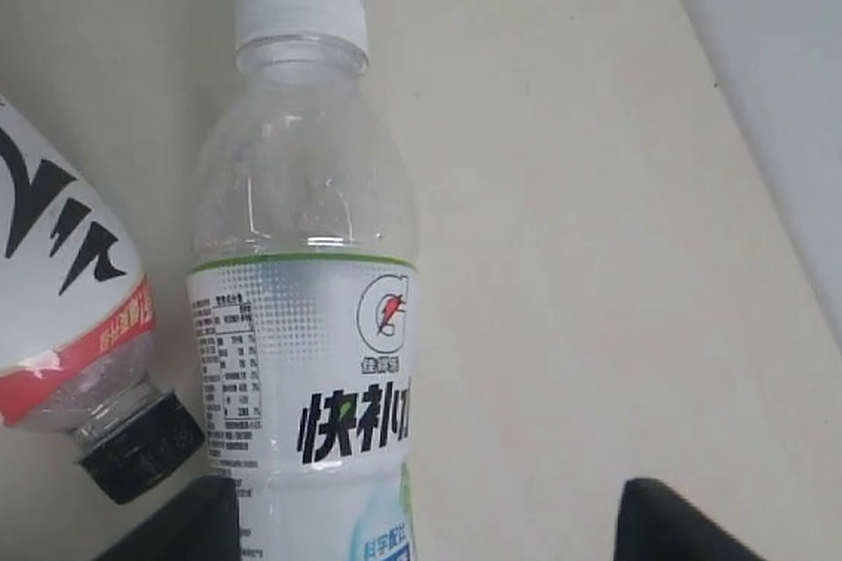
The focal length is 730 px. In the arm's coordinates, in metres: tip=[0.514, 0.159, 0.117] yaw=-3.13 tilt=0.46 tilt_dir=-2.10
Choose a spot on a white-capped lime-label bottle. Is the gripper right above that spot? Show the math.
White-capped lime-label bottle: at (318, 431)
Spot straight below the gripper: (353, 459)
Error right in the picture ≈ -0.010 m
Error up in the picture ≈ 0.008 m
Picture right, in the arm's axes = (cos(yaw), sin(yaw)) = (cos(-3.13), sin(-3.13)) = (-1.000, -0.012)
Picture up, in the arm's axes = (-sin(yaw), cos(yaw)) = (0.012, -1.000)
Move = error right × picture right + error up × picture up = -0.010 × (-1.000, -0.012) + 0.008 × (0.012, -1.000) = (0.010, -0.008) m
Goal = tip + move = (0.514, 0.159) + (0.010, -0.008) = (0.524, 0.151) m
Length of the move = √(0.010² + (-0.008)²) = 0.013 m
Lined up (within 0.02 m)? 0.013 < 0.02, so yes
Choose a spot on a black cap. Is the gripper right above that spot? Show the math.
Black cap: at (143, 447)
Spot straight below the gripper: (353, 459)
Error right in the picture ≈ -0.054 m
Error up in the picture ≈ 0.003 m
Picture right, in the arm's axes = (cos(yaw), sin(yaw)) = (cos(-3.13), sin(-3.13)) = (-1.000, -0.012)
Picture up, in the arm's axes = (-sin(yaw), cos(yaw)) = (0.012, -1.000)
Move = error right × picture right + error up × picture up = -0.054 × (-1.000, -0.012) + 0.003 × (0.012, -1.000) = (0.054, -0.002) m
Goal = tip + move = (0.514, 0.159) + (0.054, -0.002) = (0.568, 0.157) m
Length of the move = √(0.054² + (-0.002)²) = 0.054 m
Lined up (within 0.02 m)? 0.054 ≥ 0.02, so no
